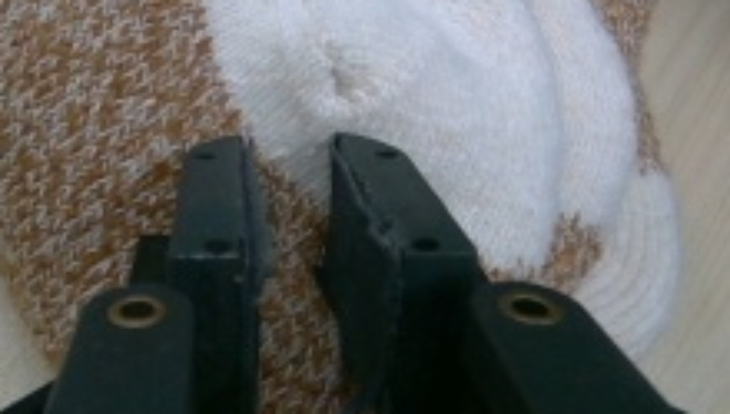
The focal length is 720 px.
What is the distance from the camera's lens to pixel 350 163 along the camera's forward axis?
82 mm

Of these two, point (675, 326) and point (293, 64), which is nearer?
point (293, 64)

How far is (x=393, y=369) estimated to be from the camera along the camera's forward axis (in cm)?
8.0

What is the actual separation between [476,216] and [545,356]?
36 mm

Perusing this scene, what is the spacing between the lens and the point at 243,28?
3.31 inches

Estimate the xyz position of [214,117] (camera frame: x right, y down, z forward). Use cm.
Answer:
(-1.7, -1.0, 8.1)

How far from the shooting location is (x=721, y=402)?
169mm

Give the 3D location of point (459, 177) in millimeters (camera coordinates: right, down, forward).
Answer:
(12, -4, 96)

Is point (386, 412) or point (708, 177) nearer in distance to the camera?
point (386, 412)

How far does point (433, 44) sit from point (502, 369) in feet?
0.158

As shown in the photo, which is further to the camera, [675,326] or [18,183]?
[675,326]

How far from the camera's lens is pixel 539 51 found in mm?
112

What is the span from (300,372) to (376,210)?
0.085 ft

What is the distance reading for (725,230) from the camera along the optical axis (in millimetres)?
190

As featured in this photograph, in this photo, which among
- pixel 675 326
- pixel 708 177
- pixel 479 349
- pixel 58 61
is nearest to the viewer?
pixel 479 349

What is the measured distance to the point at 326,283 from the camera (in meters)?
0.093

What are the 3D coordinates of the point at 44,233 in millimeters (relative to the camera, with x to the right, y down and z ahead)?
(-38, 3, 80)

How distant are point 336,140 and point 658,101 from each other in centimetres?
14.3

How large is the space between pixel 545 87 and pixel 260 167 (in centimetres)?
5.6

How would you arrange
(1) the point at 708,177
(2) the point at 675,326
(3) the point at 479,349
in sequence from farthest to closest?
(1) the point at 708,177, (2) the point at 675,326, (3) the point at 479,349

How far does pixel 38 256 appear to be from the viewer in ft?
0.261

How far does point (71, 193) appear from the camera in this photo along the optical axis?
0.079 meters
